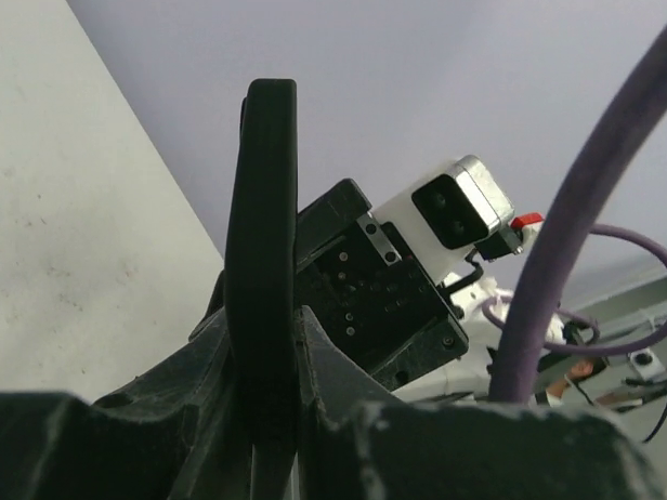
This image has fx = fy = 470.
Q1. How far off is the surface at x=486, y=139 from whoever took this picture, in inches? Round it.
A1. 31 in

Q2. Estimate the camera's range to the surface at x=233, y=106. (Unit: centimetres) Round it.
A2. 77 cm

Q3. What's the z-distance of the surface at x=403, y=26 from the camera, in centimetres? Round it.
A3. 73 cm

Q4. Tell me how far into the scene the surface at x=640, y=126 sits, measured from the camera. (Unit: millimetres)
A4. 83 mm

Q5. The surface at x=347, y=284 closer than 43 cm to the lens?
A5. yes

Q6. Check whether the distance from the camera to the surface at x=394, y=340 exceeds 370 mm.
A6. no

